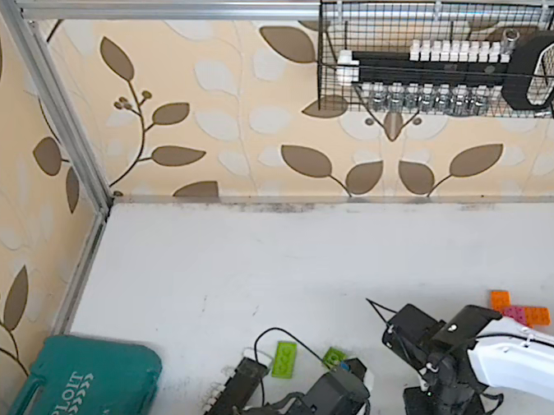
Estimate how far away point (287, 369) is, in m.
0.986
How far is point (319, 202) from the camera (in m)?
1.225
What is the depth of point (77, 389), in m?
0.912
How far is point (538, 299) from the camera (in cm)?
108.7
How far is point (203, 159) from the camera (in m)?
1.192
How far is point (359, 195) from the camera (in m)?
1.260
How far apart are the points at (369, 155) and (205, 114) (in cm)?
31.7
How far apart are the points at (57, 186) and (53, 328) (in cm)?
27.0
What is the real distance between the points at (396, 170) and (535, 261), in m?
0.324
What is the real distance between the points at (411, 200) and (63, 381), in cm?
72.2
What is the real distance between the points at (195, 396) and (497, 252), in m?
0.600
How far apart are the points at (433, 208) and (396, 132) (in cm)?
17.9
